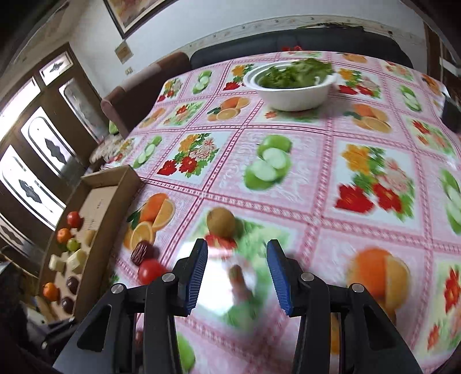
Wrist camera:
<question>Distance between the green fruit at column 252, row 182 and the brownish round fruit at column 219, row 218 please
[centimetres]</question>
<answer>6.0 centimetres</answer>
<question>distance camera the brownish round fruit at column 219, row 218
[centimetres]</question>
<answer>14.7 centimetres</answer>
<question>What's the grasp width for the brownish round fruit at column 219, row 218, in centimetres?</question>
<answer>2.5 centimetres</answer>
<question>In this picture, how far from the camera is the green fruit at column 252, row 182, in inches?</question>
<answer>7.3 inches</answer>
